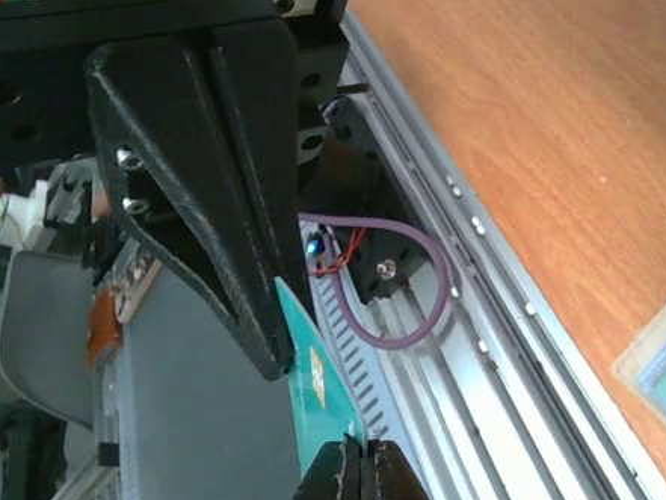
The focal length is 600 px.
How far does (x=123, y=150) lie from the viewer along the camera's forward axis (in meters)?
0.142

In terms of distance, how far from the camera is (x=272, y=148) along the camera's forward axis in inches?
5.40

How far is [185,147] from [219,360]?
489 millimetres

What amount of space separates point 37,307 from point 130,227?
2.779 feet

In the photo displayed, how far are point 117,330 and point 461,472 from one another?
0.598m

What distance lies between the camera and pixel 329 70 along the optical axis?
0.184 meters

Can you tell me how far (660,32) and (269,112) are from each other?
0.279 meters

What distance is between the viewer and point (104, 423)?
77.5 centimetres

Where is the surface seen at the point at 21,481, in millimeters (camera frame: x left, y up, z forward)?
(1290, -959, 2479)

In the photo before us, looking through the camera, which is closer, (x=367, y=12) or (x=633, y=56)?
(x=633, y=56)

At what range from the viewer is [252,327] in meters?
0.133

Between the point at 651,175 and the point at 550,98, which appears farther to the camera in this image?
the point at 550,98

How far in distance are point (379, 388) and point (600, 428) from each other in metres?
0.156

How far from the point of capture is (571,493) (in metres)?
0.289

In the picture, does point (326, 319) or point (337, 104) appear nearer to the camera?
point (326, 319)

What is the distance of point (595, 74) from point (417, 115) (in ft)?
0.487

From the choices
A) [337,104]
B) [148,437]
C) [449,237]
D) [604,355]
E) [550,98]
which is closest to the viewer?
[604,355]

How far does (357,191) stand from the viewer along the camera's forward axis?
0.447 meters

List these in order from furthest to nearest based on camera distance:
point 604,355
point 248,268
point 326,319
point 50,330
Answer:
1. point 50,330
2. point 326,319
3. point 604,355
4. point 248,268

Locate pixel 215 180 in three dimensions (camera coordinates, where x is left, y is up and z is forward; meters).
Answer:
(0.025, 0.015, 0.131)

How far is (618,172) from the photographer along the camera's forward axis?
31.7cm

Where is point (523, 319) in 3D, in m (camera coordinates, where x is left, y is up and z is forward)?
(-0.111, -0.041, 0.342)

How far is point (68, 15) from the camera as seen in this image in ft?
0.423
